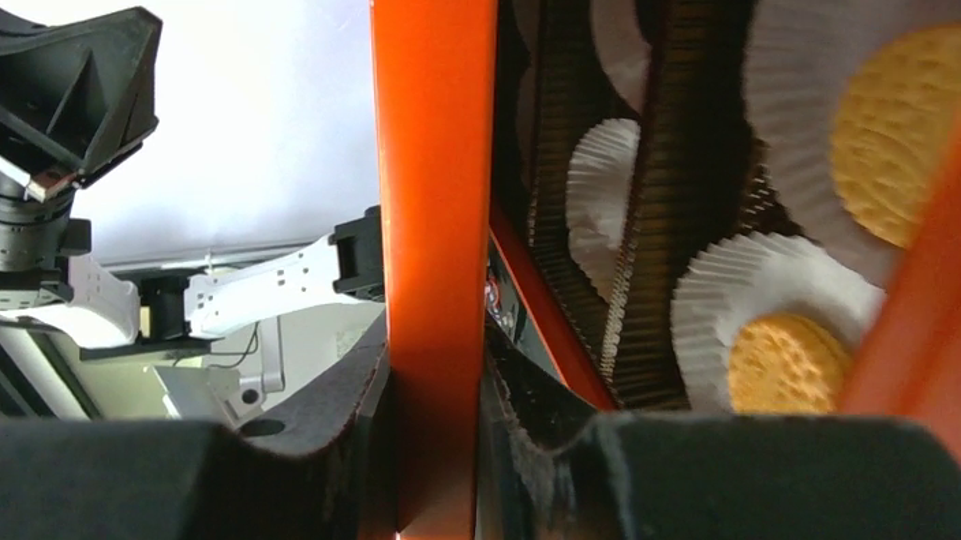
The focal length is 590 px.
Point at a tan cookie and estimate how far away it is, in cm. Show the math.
Pixel: (905, 92)
Edges: (856, 220), (931, 29)
Size in pixels = √((931 - 856)² + (220 - 29)²) = 205 px
Real size ≈ 4.4 cm
Distance from the camera = focal length · real size / size in pixels = 590 · 4.4 / 205 = 12.7 cm
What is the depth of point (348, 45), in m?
0.740
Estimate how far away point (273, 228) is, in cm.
92.4
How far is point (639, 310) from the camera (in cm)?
22.0
